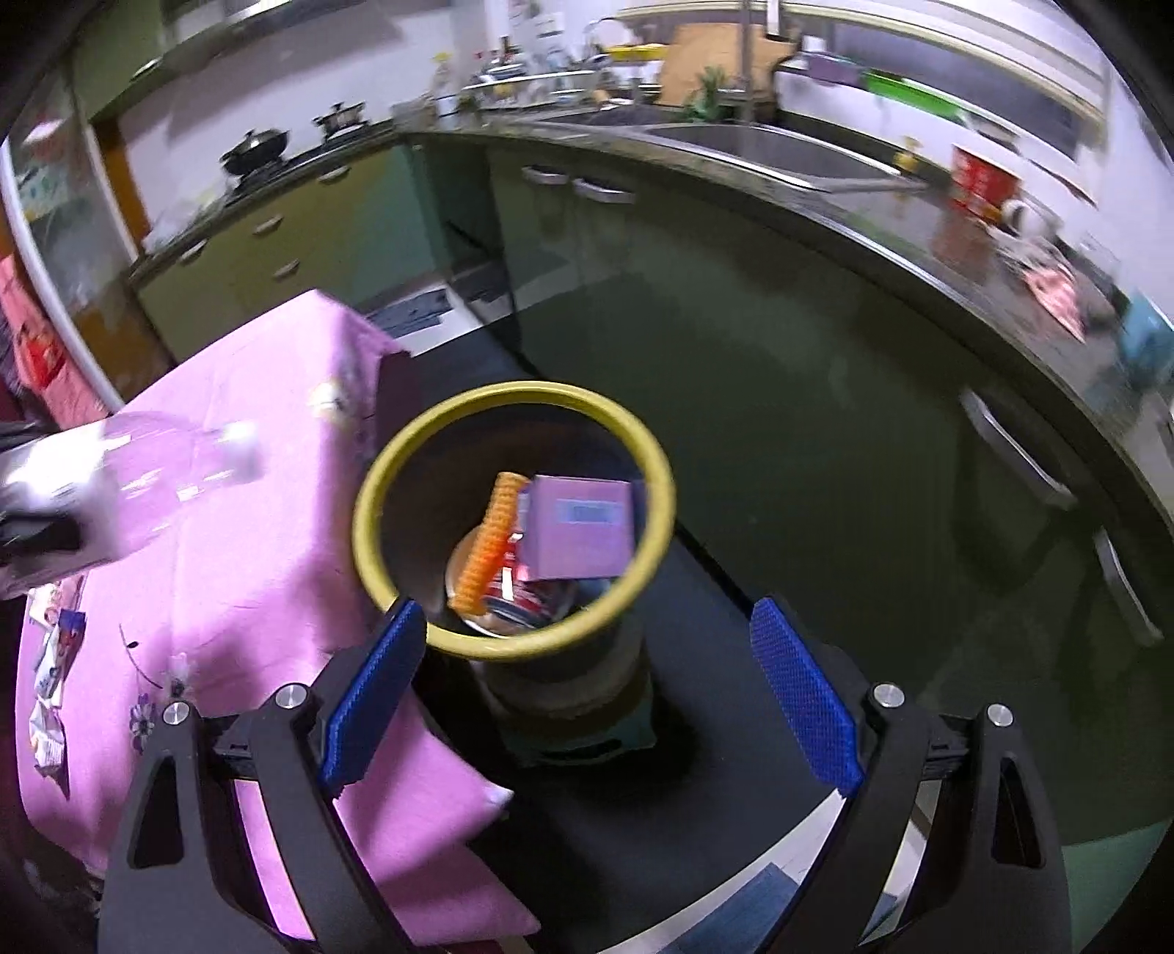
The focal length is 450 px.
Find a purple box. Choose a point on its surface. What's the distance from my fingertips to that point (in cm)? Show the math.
Where the fingertips would meet: at (586, 609), depth ≈ 12.9 cm
Purple box: at (580, 529), depth ≈ 34.1 cm
Forward = object depth - fingertip depth = 34.1 - 12.9 = 21.2 cm
Right of the fingertips ≈ -0.3 cm
Down from the fingertips ≈ -0.3 cm
Distance = sqrt(forward^2 + right^2 + down^2) = sqrt(21.2^2 + (-0.3)^2 + (-0.3)^2) = 21.2 cm
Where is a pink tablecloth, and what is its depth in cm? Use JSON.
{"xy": [243, 514], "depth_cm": 26.7}
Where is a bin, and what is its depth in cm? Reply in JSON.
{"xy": [382, 485], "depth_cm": 33.5}
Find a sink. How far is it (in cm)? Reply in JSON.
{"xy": [771, 147], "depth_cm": 62.4}
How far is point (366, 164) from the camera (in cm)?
129.8
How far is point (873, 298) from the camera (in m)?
0.32
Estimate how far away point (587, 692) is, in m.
0.47
